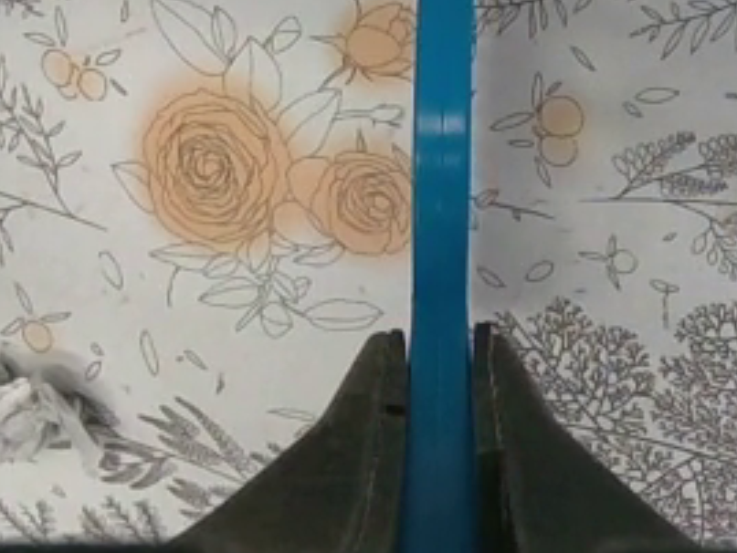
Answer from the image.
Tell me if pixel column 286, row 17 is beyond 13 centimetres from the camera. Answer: yes
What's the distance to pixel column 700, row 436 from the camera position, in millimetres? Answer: The depth is 254 millimetres.
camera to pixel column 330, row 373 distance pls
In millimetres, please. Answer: About 282 millimetres from the camera.
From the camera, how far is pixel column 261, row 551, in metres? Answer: It's about 0.08 metres away.
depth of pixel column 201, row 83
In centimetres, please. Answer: 27 centimetres from the camera.
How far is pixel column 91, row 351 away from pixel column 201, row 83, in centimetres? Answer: Straight line: 9 centimetres.
